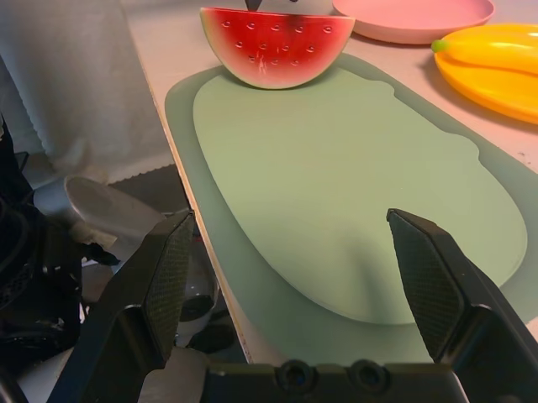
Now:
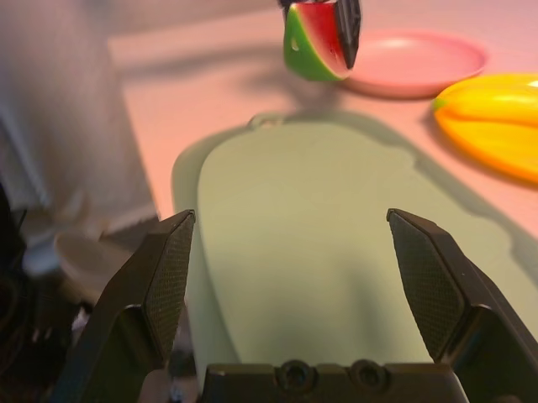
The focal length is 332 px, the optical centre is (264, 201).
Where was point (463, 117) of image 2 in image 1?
[464, 65]
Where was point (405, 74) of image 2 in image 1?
[411, 22]
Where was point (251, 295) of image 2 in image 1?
[248, 219]
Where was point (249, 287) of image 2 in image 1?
[246, 213]
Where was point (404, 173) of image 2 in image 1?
[400, 117]
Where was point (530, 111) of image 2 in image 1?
[532, 60]
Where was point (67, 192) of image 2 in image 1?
[69, 142]
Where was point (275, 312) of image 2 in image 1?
[269, 235]
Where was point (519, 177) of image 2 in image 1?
[511, 124]
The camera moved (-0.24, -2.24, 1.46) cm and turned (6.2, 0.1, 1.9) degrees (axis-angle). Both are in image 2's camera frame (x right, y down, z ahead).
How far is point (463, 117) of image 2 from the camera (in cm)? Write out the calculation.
Match in image 1: (464, 65)
Lens distortion: small
With the camera's turn undone = (464, 65) rotated by (-6.2, -0.1, -1.9) degrees = (452, 99)
Shift in y = 99 - 117 = -18 px
Pixels from centre = 99 - 201 = -102 px
Depth = (focal length · move down - pixels from centre · move ahead) / shift = (332 · (-2.24) - (-102) · 1.46) / (-18) = (-743.68 - (-148.92)) / (-18) = -594.76 / (-18) = 33.0 cm
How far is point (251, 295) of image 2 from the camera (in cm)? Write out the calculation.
Match in image 1: (248, 219)
Lens distortion: small
With the camera's turn undone = (248, 219) rotated by (-6.2, -0.1, -1.9) degrees = (248, 256)
Shift in y = 256 - 295 = -39 px
Pixels from centre = 256 - 201 = 55 px
Depth = (focal length · move down - pixels from centre · move ahead) / shift = (332 · (-2.24) - 55 · 1.46) / (-39) = (-743.68 - 80.3) / (-39) = -823.98 / (-39) = 21.1 cm
